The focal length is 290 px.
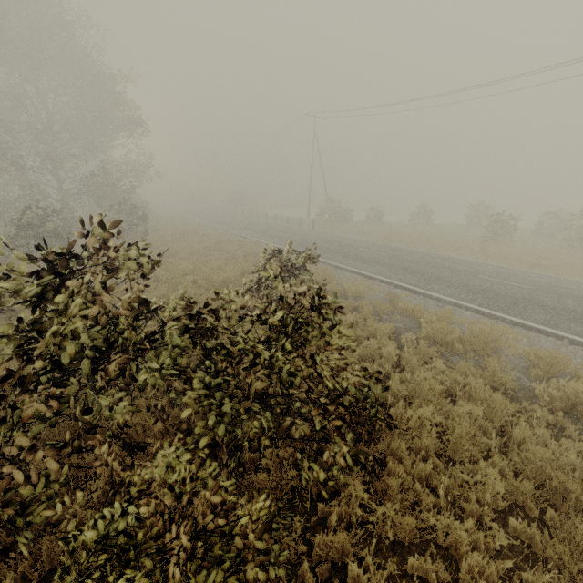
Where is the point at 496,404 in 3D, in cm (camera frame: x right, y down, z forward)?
(368, 203, 523)

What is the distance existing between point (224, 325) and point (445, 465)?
4.18m

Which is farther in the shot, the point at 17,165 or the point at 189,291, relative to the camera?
the point at 17,165

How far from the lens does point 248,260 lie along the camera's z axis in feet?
52.1

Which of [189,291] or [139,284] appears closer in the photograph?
[139,284]

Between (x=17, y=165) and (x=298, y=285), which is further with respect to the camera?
(x=17, y=165)

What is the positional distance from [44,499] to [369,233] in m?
25.4

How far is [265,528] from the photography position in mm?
1932

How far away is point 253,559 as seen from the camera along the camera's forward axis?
1.97 meters

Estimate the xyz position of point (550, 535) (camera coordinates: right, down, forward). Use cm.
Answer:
(334, 314, 375)

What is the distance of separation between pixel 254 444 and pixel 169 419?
1590mm

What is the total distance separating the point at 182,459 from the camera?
95.4 inches

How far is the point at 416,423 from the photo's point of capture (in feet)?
16.3

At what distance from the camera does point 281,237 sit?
2345 centimetres

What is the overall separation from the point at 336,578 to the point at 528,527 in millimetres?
2486

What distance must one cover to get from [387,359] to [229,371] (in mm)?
4592

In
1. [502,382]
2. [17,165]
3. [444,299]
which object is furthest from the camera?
[17,165]

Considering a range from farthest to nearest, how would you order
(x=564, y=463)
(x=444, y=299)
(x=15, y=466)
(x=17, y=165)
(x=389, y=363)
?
(x=17, y=165), (x=444, y=299), (x=389, y=363), (x=564, y=463), (x=15, y=466)

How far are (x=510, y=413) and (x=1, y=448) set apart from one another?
752 centimetres

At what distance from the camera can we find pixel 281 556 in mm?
2381

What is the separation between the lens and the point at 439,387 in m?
5.82

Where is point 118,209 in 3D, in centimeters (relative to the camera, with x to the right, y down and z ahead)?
(-1277, -603, 2156)
